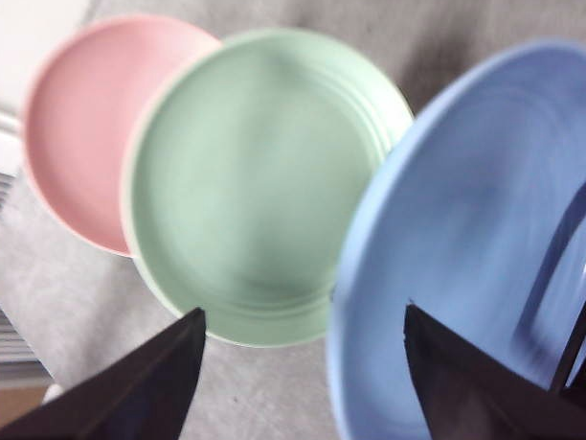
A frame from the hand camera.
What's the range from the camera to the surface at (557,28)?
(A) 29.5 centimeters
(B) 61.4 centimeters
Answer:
A
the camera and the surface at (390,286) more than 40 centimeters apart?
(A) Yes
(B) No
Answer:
B
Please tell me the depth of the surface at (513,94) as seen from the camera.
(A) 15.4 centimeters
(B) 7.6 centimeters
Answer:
A
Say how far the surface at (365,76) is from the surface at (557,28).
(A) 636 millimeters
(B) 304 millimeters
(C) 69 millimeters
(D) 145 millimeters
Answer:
D
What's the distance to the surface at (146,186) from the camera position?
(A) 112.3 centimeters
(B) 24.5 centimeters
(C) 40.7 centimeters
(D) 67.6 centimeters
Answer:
B
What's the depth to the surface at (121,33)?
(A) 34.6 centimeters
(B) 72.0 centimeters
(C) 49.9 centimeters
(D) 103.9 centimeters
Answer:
A
